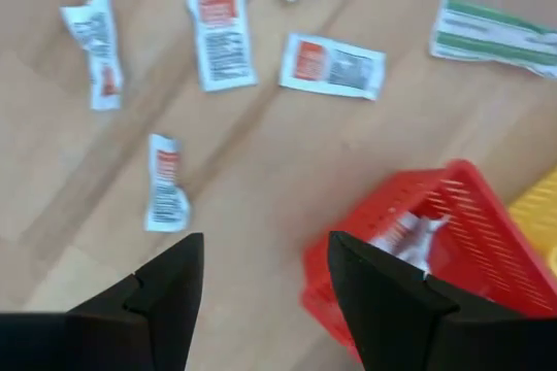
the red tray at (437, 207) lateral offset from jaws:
Right: 125 mm
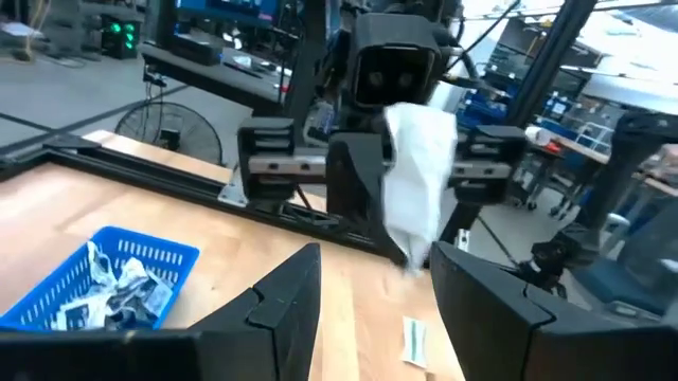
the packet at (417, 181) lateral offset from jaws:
Right: 21 mm
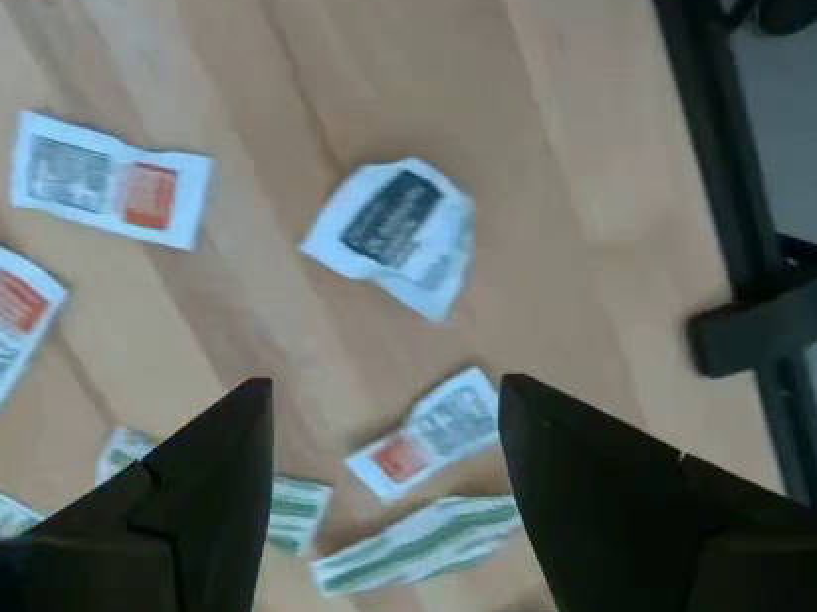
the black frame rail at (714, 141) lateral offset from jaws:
Right: 120 mm
